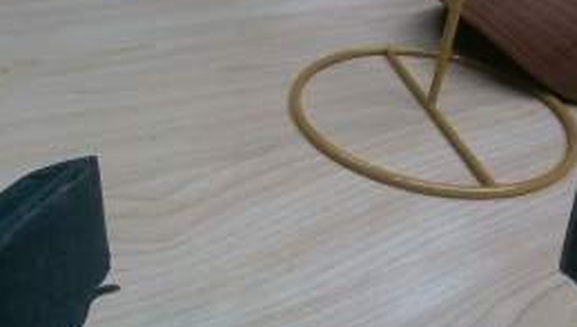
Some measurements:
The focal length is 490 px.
Looking at this photo, what's the depth of the stand at (x=439, y=119) in meters? Leave out the unit. -> 0.268
Find the distance between the spot at pixel (x=524, y=32) and the camera. (in meters) Leave out the unit. -> 0.297
Which is nearer to the camera, would you say: the spot at pixel (x=172, y=305) or the spot at pixel (x=259, y=50)? -> spot at pixel (x=172, y=305)
Tell which is farther away: the spot at pixel (x=350, y=152) or the spot at pixel (x=379, y=316). -> spot at pixel (x=350, y=152)
what is distance of the spot at pixel (x=130, y=32) to the camera
(in meters) Leave out the unit. -> 0.358
What depth does the camera see the spot at pixel (x=170, y=159) at in meters? Leave out the unit. -> 0.233
Measure how far the spot at pixel (x=172, y=305) and the stand at (x=439, y=119) are from each other. (in meters) Leave out the unit. -> 0.177
